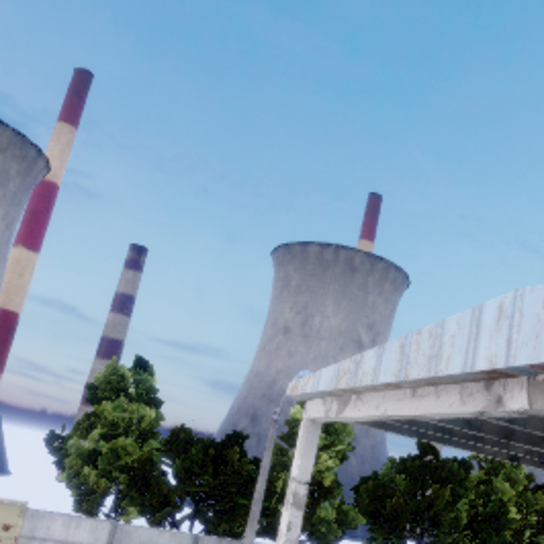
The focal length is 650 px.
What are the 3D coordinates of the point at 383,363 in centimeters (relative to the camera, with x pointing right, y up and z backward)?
(176, -146, -992)

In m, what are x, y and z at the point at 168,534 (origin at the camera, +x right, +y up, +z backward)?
(-3.73, -9.89, -24.14)

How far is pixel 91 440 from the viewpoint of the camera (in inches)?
1350

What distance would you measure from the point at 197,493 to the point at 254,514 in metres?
4.14

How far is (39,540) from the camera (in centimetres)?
2296

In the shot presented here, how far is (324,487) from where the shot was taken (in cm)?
2923

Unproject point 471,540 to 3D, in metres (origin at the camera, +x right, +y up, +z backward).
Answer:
(10.00, -13.55, -30.45)

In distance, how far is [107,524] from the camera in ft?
77.9

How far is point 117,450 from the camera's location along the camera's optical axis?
106 feet

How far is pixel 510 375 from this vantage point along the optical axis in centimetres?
739

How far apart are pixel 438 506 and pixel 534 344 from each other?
77.4 ft

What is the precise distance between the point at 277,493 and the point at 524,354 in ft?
75.7

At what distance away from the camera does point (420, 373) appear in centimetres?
879

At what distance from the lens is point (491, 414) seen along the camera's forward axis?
7859mm

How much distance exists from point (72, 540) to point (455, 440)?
15450 mm

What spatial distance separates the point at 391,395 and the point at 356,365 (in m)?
0.90

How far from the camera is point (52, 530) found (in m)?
23.1
